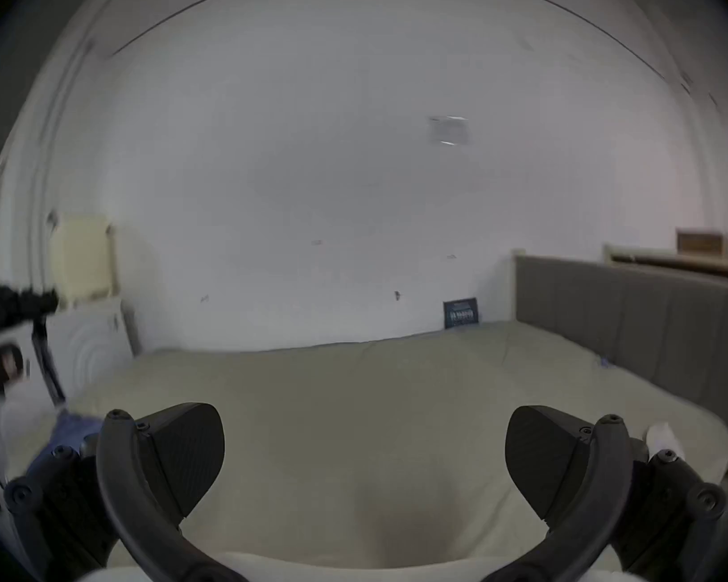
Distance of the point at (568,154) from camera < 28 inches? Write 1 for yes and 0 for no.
0
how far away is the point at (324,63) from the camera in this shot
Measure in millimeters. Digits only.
955
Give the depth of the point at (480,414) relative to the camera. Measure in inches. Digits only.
20
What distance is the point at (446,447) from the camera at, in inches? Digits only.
17
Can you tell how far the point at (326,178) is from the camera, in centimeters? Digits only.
107
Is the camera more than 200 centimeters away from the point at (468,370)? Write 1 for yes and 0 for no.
0
